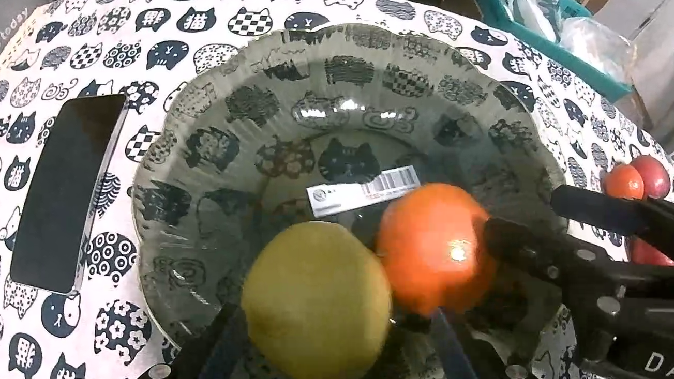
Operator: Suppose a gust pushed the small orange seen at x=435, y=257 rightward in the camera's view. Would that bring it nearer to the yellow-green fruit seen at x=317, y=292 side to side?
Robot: No
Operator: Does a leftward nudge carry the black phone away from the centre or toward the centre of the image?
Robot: Away from the centre
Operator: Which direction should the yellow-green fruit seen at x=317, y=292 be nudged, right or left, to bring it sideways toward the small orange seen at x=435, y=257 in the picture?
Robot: Right
